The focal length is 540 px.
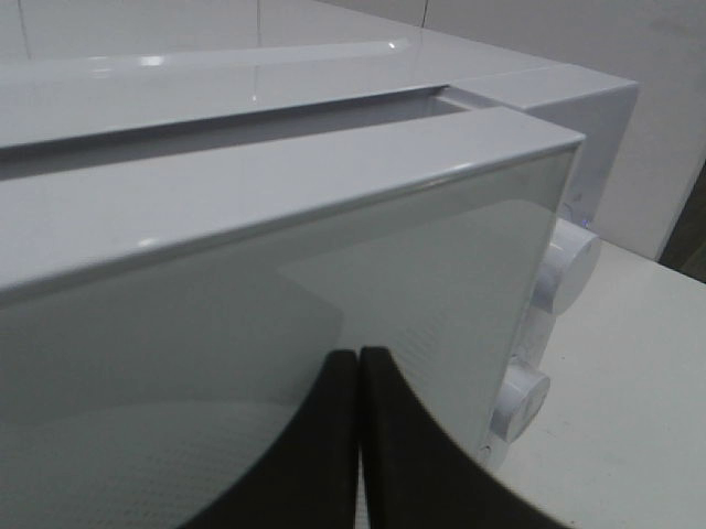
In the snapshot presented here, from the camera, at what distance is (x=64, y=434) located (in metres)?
0.09

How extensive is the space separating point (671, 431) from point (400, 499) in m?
0.43

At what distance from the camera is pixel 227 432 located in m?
0.11

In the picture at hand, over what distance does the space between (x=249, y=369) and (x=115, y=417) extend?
2.5 centimetres

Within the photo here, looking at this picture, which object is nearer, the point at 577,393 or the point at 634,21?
the point at 577,393

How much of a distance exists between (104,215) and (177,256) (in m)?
0.01

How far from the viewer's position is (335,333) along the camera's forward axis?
0.392 feet

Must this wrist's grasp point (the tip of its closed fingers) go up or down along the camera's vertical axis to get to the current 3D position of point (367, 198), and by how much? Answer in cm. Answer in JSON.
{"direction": "up", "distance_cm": 4.0}

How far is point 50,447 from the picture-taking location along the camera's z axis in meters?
0.09

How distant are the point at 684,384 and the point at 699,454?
0.08m

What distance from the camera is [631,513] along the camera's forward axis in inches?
13.54

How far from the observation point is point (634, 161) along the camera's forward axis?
62.7 cm

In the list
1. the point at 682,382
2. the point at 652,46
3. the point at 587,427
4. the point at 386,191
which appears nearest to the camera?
the point at 386,191

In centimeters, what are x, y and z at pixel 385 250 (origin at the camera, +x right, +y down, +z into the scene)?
(0.8, 0.2, 11.8)

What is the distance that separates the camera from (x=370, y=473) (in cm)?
9.6

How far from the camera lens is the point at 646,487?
363 millimetres

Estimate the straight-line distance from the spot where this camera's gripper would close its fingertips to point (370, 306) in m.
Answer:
0.02

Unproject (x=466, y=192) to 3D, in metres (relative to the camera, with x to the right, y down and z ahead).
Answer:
(0.027, -0.011, 0.129)

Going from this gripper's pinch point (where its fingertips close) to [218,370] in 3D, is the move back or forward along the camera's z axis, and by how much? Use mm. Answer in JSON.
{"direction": "back", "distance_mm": 20}

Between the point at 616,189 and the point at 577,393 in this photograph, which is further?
the point at 616,189

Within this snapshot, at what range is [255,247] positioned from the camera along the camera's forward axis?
3.69 inches

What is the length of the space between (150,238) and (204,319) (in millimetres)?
18

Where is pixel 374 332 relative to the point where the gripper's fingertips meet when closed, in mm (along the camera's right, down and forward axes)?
(6, -10, 9)

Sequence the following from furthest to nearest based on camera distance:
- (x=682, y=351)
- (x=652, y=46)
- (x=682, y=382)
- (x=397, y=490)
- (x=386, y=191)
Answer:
1. (x=652, y=46)
2. (x=682, y=351)
3. (x=682, y=382)
4. (x=386, y=191)
5. (x=397, y=490)

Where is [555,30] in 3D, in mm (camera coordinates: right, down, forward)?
(240, -247, 644)

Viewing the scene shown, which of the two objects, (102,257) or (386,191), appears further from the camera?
(386,191)
